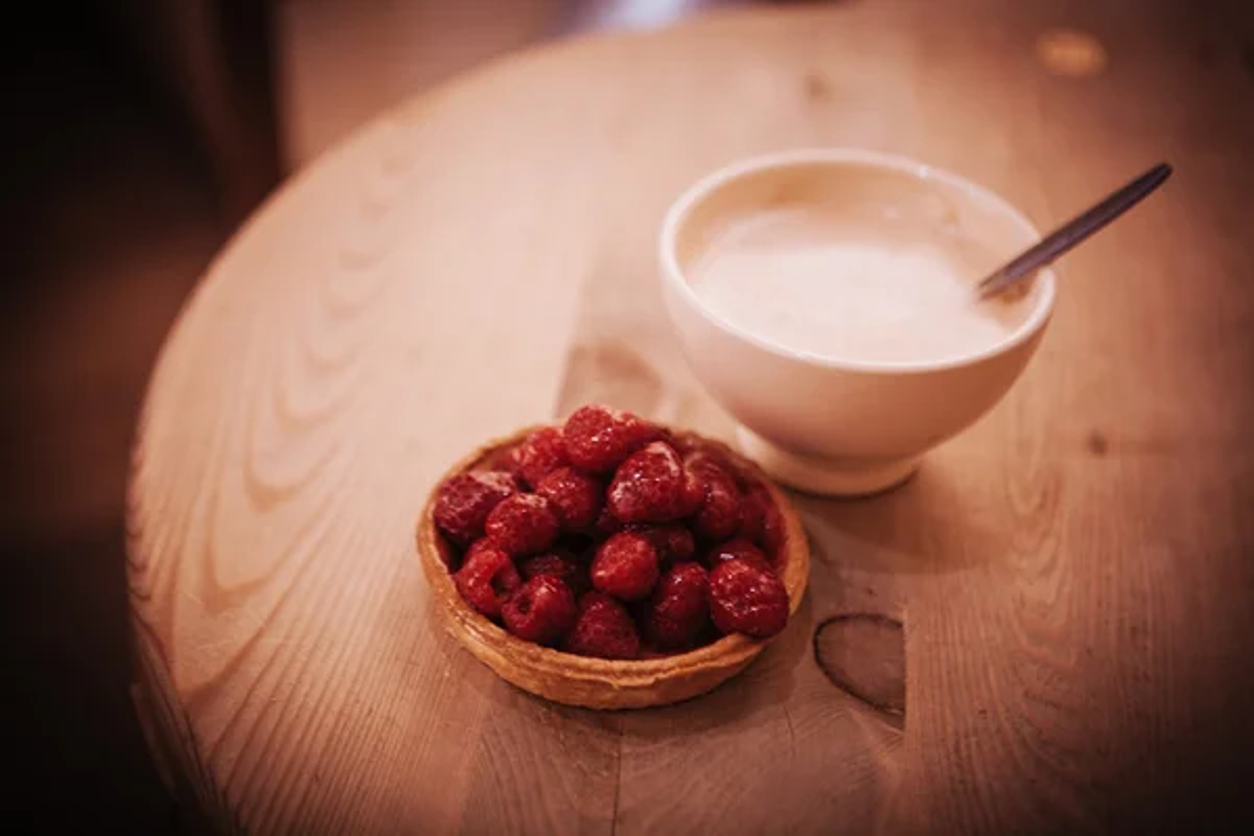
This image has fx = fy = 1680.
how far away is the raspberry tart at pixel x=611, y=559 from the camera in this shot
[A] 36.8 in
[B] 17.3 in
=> [B]
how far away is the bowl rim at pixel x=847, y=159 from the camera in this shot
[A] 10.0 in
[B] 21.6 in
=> [B]
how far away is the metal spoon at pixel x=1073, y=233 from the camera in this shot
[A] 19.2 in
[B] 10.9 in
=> [A]
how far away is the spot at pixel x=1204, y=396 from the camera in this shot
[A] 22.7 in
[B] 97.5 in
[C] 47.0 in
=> [A]
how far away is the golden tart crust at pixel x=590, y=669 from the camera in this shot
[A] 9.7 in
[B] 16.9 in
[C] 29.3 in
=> [B]
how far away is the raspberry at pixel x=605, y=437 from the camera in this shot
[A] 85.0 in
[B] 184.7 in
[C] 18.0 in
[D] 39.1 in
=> [C]
